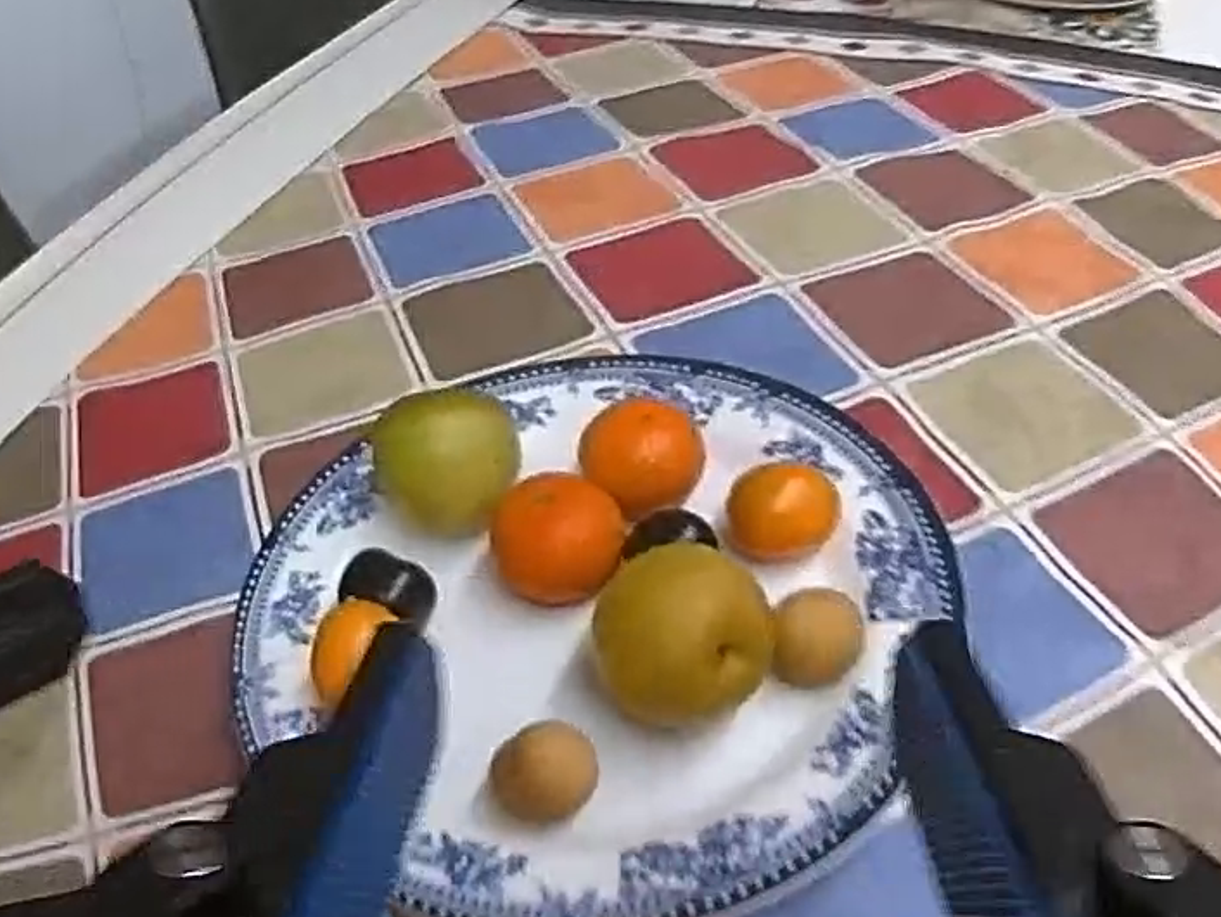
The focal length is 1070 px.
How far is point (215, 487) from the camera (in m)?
0.371
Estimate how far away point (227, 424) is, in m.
0.398
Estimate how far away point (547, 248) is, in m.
0.483
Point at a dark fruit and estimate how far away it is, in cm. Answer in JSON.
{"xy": [384, 577], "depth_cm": 29.9}
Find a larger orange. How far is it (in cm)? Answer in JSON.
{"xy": [557, 530], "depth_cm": 30.6}
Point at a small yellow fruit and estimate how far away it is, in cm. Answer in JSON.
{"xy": [547, 765], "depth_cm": 24.4}
